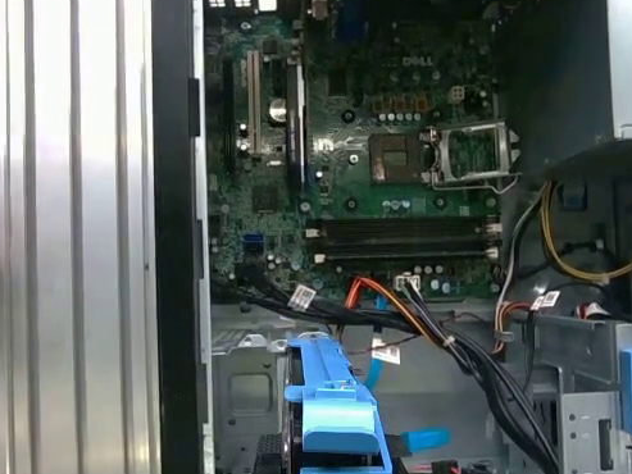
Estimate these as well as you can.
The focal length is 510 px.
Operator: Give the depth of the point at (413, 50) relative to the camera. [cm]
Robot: 44
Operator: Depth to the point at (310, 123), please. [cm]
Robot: 43
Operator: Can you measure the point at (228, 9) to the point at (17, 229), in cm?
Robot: 26
